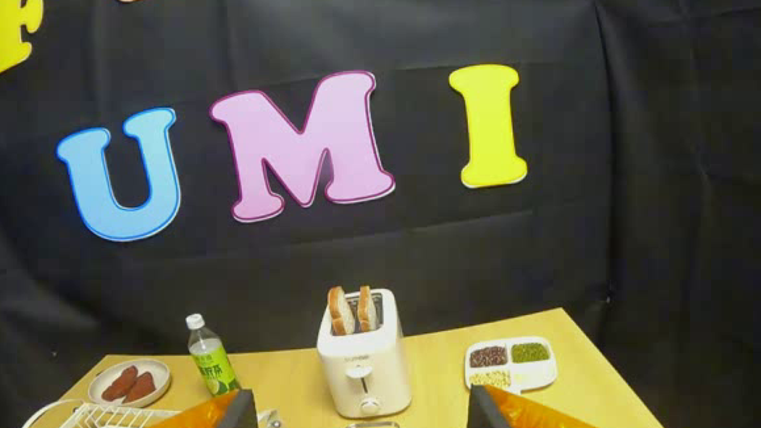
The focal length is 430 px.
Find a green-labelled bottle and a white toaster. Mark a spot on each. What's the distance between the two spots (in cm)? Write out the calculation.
Green-labelled bottle: at (204, 342), depth ≈ 66.3 cm
White toaster: at (362, 359), depth ≈ 57.5 cm
Difference in the image plane ≈ 26.5 cm
Depth difference = 66.3 − 57.5 = 8.8 cm
Total distance = √(difference in the image plane² + depth difference²) = √(26.5² + 8.8²) = 27.9 cm
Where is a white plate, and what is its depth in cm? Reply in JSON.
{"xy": [146, 365], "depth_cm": 83.4}
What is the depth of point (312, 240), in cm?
89.4
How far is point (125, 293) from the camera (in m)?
0.920
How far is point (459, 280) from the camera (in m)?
0.938
